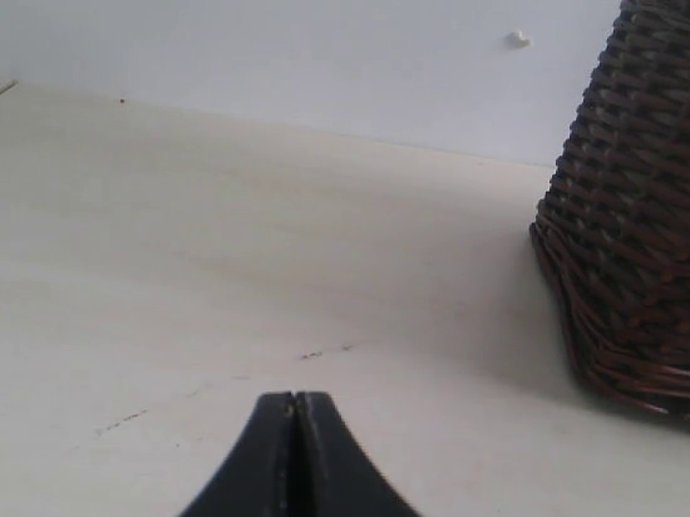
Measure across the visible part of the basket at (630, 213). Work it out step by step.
True span ≈ 23.3 cm
Edges: (610, 34), (610, 398)
Span in pixels = 398 - 34 = 364 px
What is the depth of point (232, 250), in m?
0.459
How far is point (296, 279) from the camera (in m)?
0.438
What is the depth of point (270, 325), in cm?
39.5
